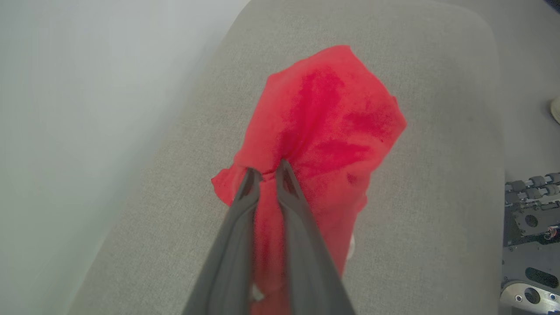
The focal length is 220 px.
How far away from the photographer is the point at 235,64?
0.434 metres

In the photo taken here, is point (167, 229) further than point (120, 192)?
No

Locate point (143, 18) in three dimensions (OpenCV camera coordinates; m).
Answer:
(-0.289, -0.280, 0.434)

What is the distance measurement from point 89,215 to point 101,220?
3.4cm

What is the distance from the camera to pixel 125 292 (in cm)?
27.7

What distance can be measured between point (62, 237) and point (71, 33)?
38.7 cm

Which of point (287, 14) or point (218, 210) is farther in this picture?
point (287, 14)

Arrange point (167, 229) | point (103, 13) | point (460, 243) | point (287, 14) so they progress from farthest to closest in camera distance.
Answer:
point (287, 14) → point (103, 13) → point (167, 229) → point (460, 243)

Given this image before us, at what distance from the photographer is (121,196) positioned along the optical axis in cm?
49.9

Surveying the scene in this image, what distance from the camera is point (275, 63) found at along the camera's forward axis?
0.409 meters

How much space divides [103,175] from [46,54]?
0.815ft

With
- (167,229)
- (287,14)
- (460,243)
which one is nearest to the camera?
(460,243)

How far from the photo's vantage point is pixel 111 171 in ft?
1.521

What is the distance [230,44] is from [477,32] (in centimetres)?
48.6

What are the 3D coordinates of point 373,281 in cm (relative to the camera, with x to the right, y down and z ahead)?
(10.7, 15.1, 24.0)

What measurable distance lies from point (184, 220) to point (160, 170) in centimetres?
10.6

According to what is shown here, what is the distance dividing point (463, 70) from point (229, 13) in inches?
25.32

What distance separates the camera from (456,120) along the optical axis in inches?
12.43

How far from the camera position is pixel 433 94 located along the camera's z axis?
1.102 ft

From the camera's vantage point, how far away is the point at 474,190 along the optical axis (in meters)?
0.275

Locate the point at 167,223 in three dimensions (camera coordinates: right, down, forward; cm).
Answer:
(-16.5, 10.6, 30.6)

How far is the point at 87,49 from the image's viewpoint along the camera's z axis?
36.0cm

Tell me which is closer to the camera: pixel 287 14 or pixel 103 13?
pixel 103 13
